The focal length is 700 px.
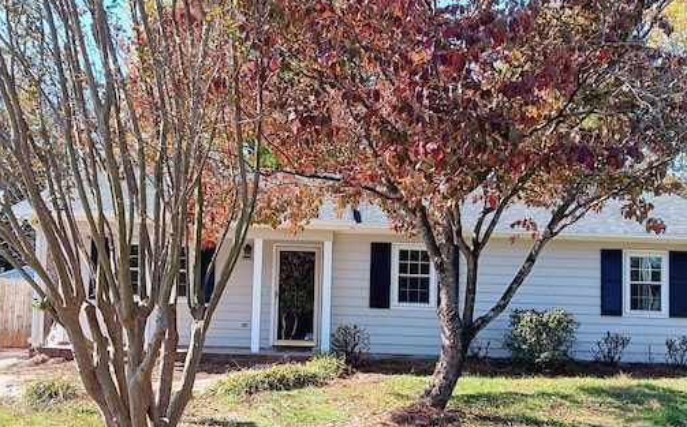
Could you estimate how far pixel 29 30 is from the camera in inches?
215

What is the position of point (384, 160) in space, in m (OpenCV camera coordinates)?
(0.37, -0.49, 6.39)

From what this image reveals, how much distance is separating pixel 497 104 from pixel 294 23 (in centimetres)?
174

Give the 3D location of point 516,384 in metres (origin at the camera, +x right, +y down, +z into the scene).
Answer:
(2.51, 2.47, 10.09)

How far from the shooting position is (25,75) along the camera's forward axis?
5.46 metres

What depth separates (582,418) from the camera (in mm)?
7826

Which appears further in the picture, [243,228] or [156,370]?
[156,370]

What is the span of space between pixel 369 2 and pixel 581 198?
10.9 ft

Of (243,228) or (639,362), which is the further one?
(639,362)

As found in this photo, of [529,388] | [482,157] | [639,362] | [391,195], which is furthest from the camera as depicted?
[639,362]

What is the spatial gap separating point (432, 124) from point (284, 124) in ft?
6.18

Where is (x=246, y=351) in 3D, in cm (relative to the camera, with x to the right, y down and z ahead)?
(-178, 253, 1274)

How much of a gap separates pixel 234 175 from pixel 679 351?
10.1m

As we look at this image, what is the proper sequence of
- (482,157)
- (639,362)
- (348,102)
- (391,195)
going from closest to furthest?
1. (482,157)
2. (348,102)
3. (391,195)
4. (639,362)

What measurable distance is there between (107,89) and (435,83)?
7.91 feet

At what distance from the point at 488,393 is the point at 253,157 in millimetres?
4574

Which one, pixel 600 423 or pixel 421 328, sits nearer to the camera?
pixel 600 423

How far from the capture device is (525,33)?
568 cm

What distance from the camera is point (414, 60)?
5.78m

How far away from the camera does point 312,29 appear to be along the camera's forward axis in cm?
577

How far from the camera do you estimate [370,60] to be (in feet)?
20.1

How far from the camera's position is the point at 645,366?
12.8m

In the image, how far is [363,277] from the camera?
13308 millimetres
